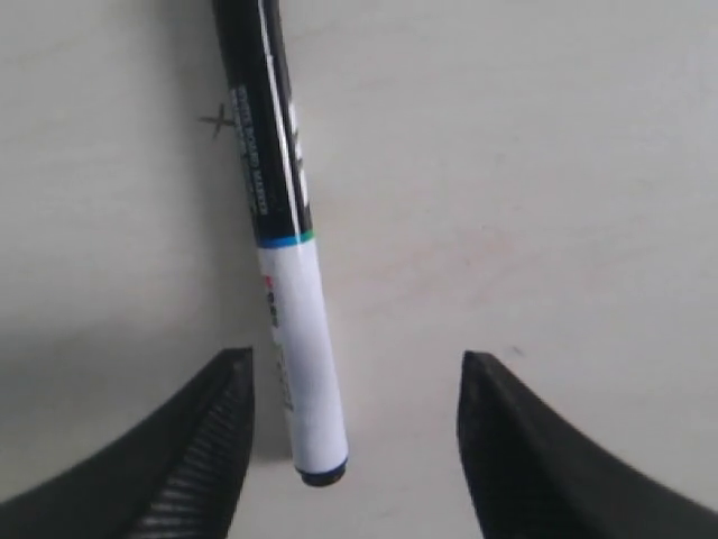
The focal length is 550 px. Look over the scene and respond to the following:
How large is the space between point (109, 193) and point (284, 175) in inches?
1.88

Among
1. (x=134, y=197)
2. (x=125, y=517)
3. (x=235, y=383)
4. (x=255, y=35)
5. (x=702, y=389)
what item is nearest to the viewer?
(x=125, y=517)

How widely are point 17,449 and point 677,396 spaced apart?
0.19 meters

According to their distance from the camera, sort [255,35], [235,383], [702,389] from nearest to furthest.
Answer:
[235,383] → [255,35] → [702,389]

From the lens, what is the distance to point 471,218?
0.489 ft

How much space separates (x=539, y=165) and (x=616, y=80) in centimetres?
2.8

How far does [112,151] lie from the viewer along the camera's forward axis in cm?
13.9

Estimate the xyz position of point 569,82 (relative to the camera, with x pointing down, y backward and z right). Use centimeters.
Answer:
(-4.1, -14.2, 5.4)

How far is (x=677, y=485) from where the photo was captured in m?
0.17

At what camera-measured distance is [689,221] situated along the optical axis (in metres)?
0.15

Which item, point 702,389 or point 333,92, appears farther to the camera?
point 702,389

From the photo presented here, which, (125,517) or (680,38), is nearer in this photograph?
(125,517)

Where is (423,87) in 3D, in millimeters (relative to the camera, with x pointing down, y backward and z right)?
(-40, -140, 17)

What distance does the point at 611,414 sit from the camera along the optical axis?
0.17m

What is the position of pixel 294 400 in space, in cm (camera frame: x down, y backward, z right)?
(4.0, -14.2, -1.6)

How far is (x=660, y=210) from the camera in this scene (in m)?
0.15

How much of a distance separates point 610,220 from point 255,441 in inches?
4.64

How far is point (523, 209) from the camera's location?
0.15 m

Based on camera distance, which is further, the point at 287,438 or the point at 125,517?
the point at 287,438

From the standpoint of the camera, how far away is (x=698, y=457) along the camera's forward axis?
17.3cm

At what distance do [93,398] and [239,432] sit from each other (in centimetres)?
7.0

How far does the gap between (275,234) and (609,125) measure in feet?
0.30

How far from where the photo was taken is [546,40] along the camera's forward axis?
140 mm
